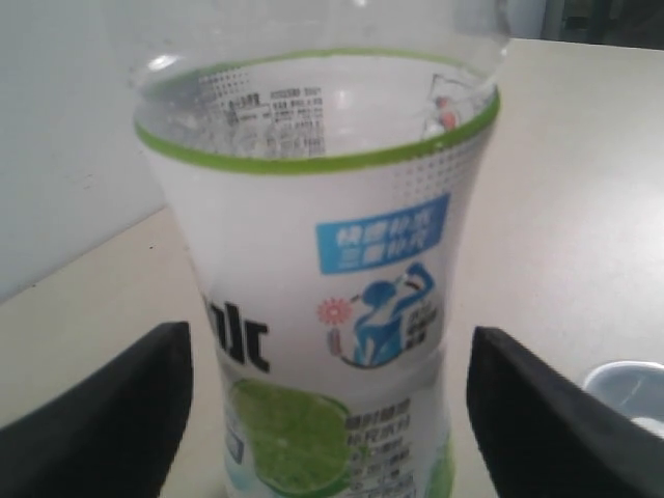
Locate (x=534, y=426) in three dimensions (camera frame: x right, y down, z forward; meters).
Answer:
(0.035, 0.034, 0.088)

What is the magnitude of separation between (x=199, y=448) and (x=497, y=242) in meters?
0.194

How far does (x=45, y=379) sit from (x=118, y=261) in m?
0.085

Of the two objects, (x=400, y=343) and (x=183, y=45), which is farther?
(x=183, y=45)

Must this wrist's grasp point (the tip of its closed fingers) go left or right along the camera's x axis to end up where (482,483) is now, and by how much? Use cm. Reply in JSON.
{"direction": "right", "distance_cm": 5.0}

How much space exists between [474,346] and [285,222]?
0.185ft

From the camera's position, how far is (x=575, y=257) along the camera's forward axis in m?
0.281

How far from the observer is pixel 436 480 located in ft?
0.460

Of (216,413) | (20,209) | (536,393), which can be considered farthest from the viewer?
(20,209)

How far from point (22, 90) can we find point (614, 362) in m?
0.302

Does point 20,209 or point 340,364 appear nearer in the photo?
point 340,364

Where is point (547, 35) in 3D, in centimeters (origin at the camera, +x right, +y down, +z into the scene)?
(46.6, -40.9, 110.7)

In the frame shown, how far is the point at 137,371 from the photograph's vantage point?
0.298 ft

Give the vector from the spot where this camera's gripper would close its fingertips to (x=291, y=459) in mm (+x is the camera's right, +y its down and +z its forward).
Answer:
(-11, 23, 1)

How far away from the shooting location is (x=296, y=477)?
12.3 centimetres

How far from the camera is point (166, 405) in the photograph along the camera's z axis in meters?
0.103

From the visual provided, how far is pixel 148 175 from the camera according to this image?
0.336 meters

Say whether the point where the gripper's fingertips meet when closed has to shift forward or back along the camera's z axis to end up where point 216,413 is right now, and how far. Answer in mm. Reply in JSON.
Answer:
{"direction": "forward", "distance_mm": 87}

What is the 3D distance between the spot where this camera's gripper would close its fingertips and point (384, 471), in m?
0.029

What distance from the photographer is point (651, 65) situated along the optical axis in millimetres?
570

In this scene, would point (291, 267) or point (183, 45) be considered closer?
point (291, 267)

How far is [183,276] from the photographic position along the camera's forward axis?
0.283 m

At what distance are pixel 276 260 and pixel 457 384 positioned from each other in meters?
0.148

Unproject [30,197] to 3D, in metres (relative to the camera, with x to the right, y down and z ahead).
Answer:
(-0.160, -0.015, 0.275)

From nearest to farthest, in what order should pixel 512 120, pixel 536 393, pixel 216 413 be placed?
pixel 536 393, pixel 216 413, pixel 512 120

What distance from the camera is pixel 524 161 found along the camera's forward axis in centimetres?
38.3

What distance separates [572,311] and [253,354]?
192 millimetres
